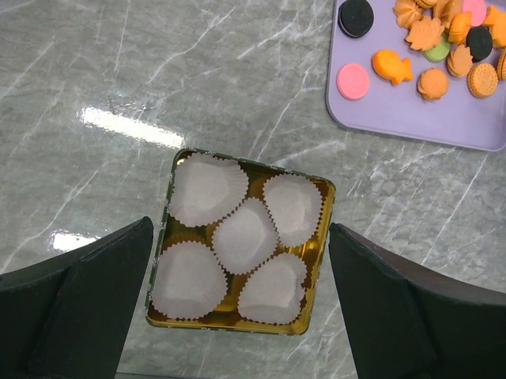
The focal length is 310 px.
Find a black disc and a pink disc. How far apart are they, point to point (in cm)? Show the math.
Black disc: at (478, 41), depth ≈ 42.6 cm
Pink disc: at (352, 80), depth ≈ 38.1 cm
Gap across the image ≈ 20.5 cm
Depth gap = 42.6 - 38.1 = 4.5 cm
Straight-line distance = √(gap across the image² + depth gap²) = √(20.5² + 4.5²) = 21.0 cm
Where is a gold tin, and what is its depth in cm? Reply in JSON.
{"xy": [225, 317], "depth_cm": 33.4}
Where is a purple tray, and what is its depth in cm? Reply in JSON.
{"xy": [459, 120], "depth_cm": 43.9}
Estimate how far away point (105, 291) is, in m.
0.103
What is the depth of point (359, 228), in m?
0.403
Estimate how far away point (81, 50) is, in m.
0.306
